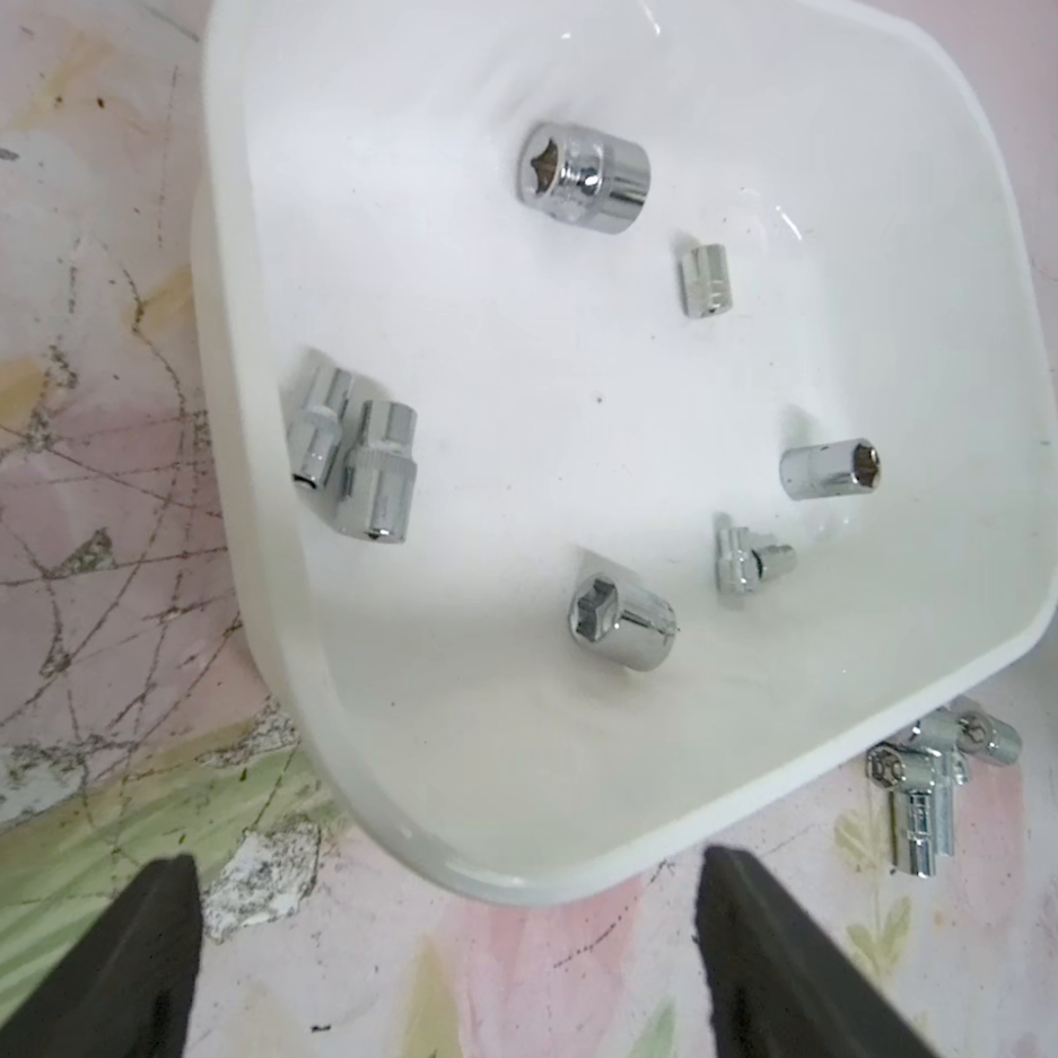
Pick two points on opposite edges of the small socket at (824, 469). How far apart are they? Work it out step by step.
Real span ≈ 3.2 cm
Endpoints: (780, 474), (880, 464)
Apparent span = √((880 − 780)² + (474 − 464)²) = 100 px
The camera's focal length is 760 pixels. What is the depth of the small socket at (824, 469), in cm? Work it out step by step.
Distance from the camera = focal length × real span ÷ apparent span = 760 × 3.2 ÷ 100 = 24.3 cm
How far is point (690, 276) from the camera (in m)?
0.242
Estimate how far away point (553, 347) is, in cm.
21.2
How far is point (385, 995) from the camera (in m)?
0.173
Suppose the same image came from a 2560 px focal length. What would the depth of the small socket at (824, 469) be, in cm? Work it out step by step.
Distance from the camera = focal length × real span ÷ apparent span = 2560 × 3.2 ÷ 100 = 81.9 cm
